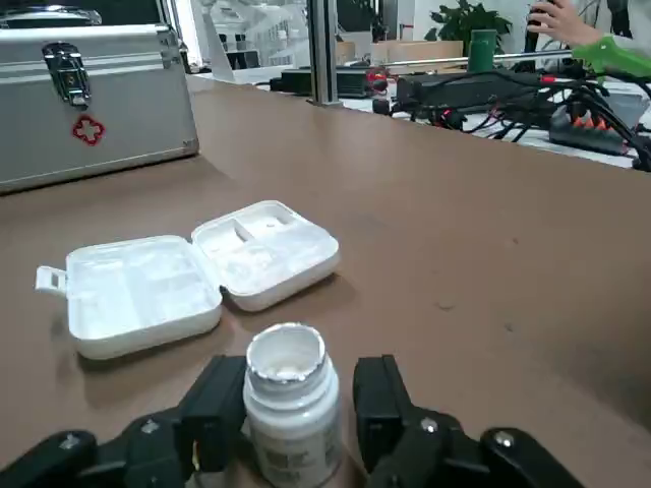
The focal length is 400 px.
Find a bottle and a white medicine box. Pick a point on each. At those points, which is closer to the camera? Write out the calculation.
Bottle: at (292, 380), depth ≈ 12.2 cm
White medicine box: at (138, 294), depth ≈ 22.8 cm
Compare the depths: 12.2 < 22.8
Answer: bottle
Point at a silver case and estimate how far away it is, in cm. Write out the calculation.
Pixel: (132, 61)
Edges: (94, 26), (99, 173)
Size in the image = √((99 − 94)² + (173 − 26)²) = 147 px
Real size ≈ 15.9 cm
Distance = focal length × real size ÷ size in the image = 400 × 15.9 ÷ 147 = 43.3 cm
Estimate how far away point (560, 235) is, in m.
0.295
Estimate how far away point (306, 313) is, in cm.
23.0
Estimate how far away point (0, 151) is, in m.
0.413
